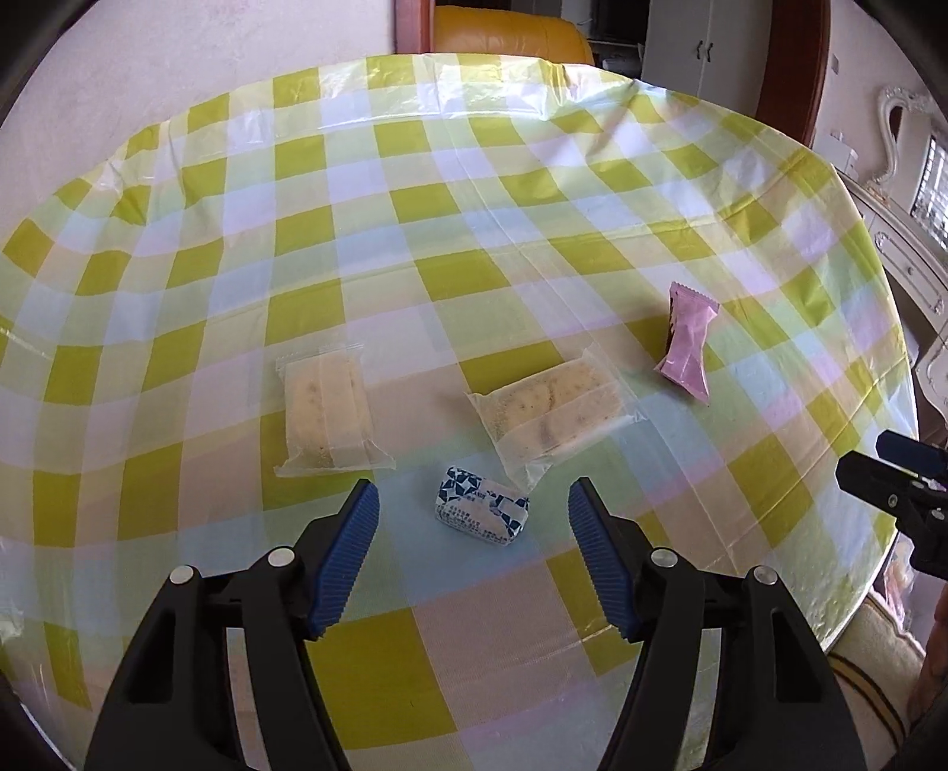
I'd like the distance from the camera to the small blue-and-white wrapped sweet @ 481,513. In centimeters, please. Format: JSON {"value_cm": 13.4}
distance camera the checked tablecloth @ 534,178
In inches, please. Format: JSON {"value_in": 13.0}
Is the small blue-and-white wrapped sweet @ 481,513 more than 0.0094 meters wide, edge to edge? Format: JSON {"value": true}
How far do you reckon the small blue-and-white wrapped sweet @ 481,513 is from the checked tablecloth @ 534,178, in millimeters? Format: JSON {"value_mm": 338}
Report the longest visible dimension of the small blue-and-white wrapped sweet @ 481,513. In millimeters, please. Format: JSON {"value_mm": 36}
